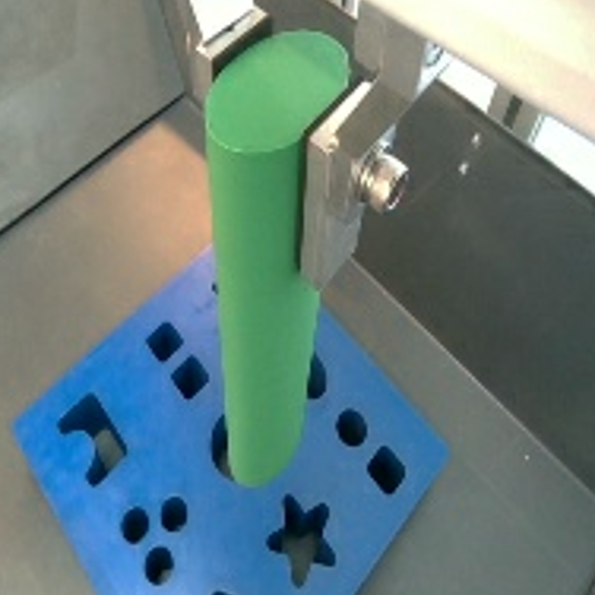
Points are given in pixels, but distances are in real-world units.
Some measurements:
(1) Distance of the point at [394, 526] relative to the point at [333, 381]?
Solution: Around 9.1 cm
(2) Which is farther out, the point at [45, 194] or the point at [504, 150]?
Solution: The point at [45, 194]
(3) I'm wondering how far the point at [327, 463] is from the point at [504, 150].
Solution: Around 22.1 cm
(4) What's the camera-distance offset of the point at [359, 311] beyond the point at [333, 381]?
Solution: Around 9.3 cm
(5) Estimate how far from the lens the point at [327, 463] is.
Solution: Around 35.7 cm
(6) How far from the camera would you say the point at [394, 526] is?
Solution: Around 34.1 cm
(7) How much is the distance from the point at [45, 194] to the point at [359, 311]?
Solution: Around 34.1 cm
